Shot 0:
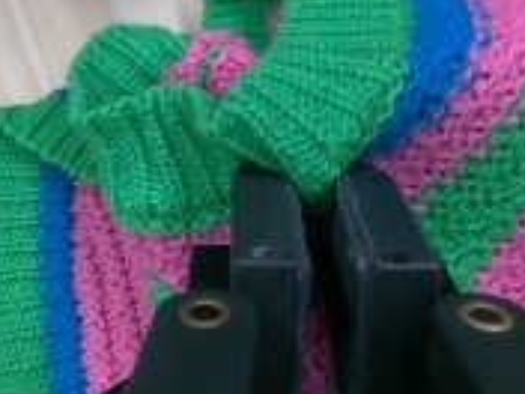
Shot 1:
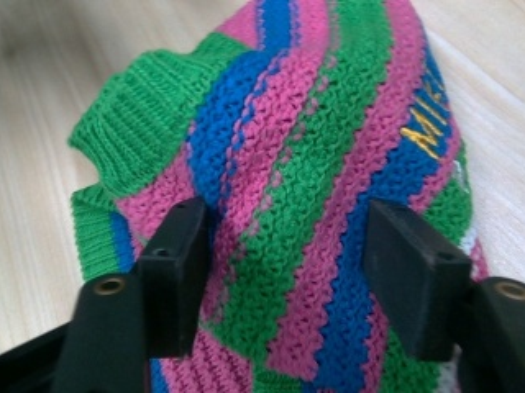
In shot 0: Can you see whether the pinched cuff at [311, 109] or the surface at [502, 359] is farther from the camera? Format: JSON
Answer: {"estimate": "pinched cuff at [311, 109]"}
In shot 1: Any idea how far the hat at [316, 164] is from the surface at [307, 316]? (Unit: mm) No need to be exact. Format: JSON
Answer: {"estimate_mm": 39}
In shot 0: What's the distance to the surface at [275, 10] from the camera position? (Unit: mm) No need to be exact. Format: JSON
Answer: {"estimate_mm": 134}
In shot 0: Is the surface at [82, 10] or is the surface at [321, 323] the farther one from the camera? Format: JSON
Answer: {"estimate": "surface at [82, 10]"}
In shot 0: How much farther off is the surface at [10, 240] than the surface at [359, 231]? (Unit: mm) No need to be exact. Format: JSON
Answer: {"estimate_mm": 44}
